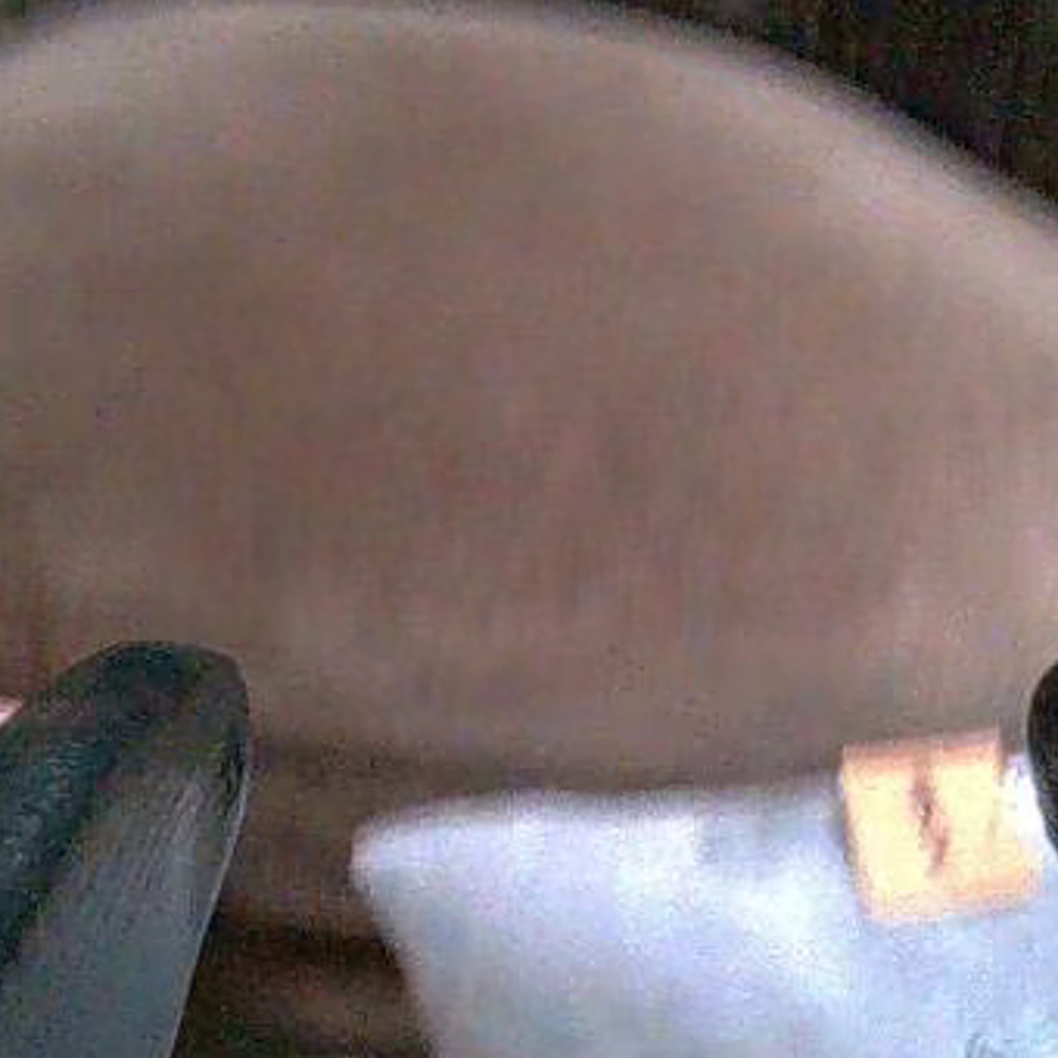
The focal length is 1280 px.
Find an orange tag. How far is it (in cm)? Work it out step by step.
Pixel: (935, 847)
Edges: (924, 742), (952, 911)
Apparent span = √((952 - 924)² + (911 - 742)²) = 171 px
True span ≈ 5.0 cm
Distance from the camera = focal length × true span / apparent span = 1280 × 5.0 / 171 = 37.4 cm
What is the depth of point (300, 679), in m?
0.415
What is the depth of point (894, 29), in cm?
74.8
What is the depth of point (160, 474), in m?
0.423
